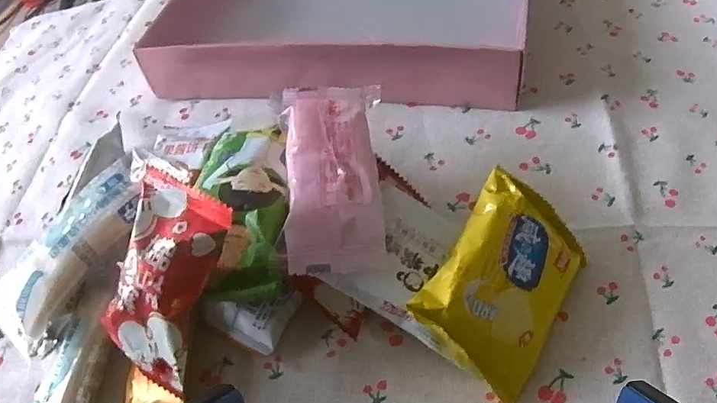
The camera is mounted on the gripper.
### Sweeping upward from the bottom border of the picture, would the yellow packet located at (500, 286) be reached before the pink packet located at (332, 183)? Return JSON.
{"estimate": "yes"}

### In a mirror-image copy of this picture, where would the yellow packet located at (500, 286) be relative to the pink packet located at (332, 183): left or right? Return JSON.
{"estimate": "left"}

### If the photo were rotated a quarter turn clockwise, would the yellow packet located at (500, 286) end up nearer the bottom or top? Return JSON.
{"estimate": "bottom"}

